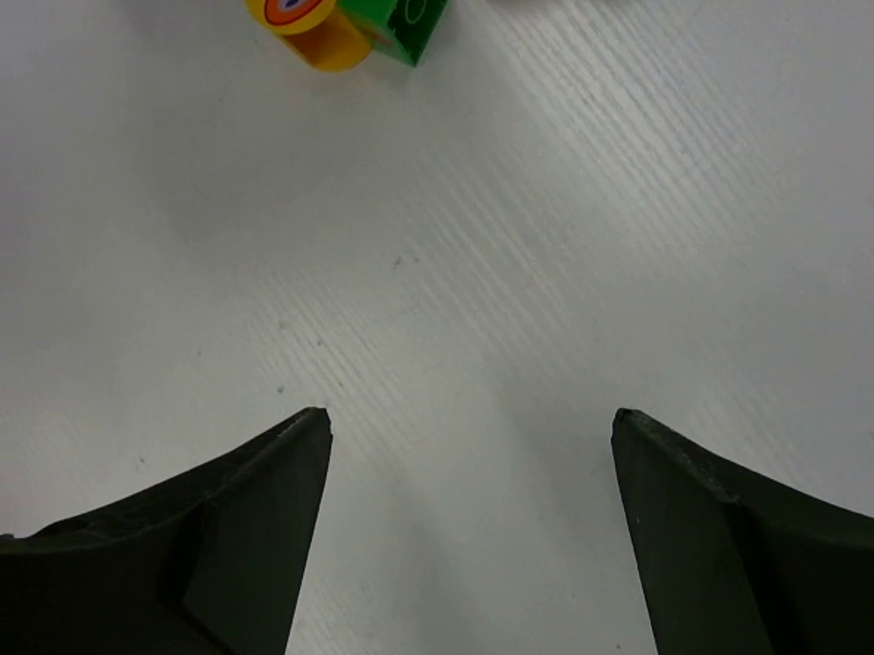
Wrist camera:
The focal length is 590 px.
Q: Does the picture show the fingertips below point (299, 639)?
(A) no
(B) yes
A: A
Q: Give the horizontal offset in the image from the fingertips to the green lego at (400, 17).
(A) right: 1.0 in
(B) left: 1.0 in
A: B
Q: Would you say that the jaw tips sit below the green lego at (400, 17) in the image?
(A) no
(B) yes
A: B
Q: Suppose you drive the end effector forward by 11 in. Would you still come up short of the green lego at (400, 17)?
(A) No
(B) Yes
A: A
